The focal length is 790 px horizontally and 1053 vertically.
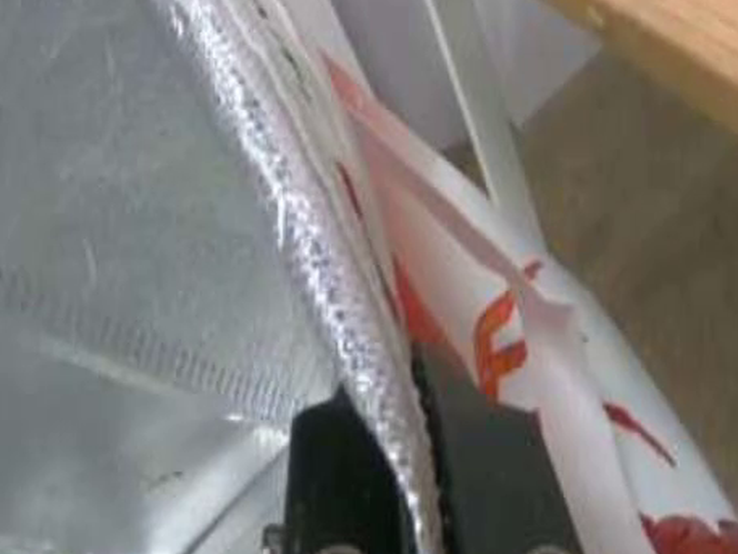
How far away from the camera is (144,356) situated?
0.726 feet

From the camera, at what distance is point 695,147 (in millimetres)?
1372

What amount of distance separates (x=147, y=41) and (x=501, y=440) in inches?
4.82

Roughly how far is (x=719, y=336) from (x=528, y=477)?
44.90 inches

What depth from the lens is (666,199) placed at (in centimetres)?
134.2

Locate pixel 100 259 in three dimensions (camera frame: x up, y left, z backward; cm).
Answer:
(0.3, 7.3, -21.1)

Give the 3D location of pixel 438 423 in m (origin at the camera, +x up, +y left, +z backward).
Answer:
(-0.017, -0.010, -0.116)

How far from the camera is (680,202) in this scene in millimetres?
1322

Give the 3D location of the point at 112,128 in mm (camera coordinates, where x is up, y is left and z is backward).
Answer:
(28, 65, -199)

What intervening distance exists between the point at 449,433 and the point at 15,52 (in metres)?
0.14

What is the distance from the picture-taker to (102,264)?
0.694 ft

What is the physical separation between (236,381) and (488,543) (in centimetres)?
14.2

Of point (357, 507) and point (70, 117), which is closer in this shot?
point (357, 507)

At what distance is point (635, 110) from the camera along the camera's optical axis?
150.7 cm

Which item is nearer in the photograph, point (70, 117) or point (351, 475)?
point (351, 475)

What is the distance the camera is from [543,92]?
1660 millimetres

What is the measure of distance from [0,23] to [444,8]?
0.86 metres

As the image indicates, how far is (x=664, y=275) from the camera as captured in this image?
4.114ft

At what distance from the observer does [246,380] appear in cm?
23.0

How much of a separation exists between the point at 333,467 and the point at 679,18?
268 millimetres
